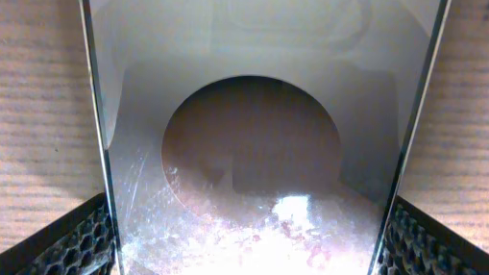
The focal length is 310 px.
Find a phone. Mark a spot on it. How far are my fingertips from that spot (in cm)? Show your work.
Where the fingertips would meet: pixel (244, 213), depth: about 9.5 cm
Phone: pixel (262, 35), depth: about 7.1 cm
Forward = object depth - fingertip depth = 7.1 - 9.5 = -2.4 cm
Right of the fingertips: about 0.4 cm
Down from the fingertips: about -4.9 cm
Total distance = sqrt(forward^2 + right^2 + down^2) = sqrt((-2.4)^2 + 0.4^2 + (-4.9)^2) = 5.5 cm
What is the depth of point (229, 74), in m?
0.075
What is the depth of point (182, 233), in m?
0.091
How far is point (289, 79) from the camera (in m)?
0.075
